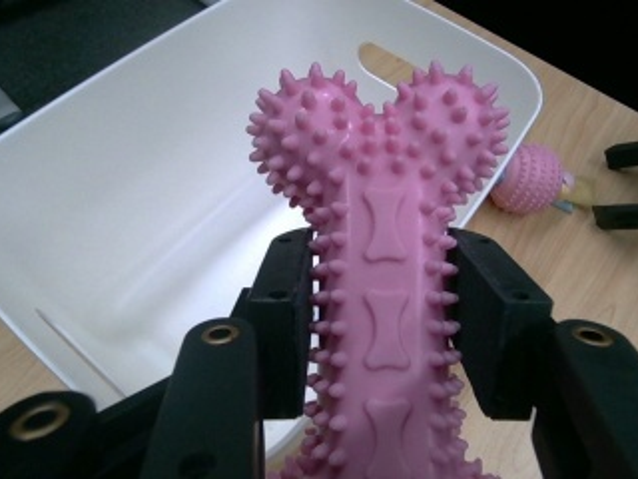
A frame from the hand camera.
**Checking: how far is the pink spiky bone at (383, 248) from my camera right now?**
8.1 cm.

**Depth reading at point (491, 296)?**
7.5 cm.

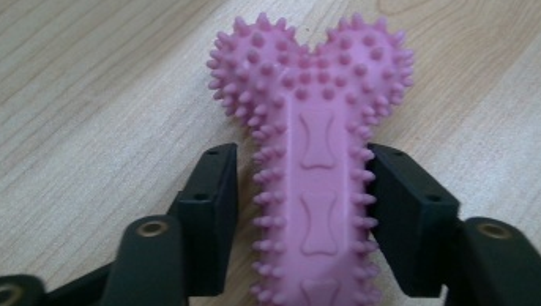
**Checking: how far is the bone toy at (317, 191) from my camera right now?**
7.6 cm.

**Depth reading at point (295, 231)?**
7.4 cm.

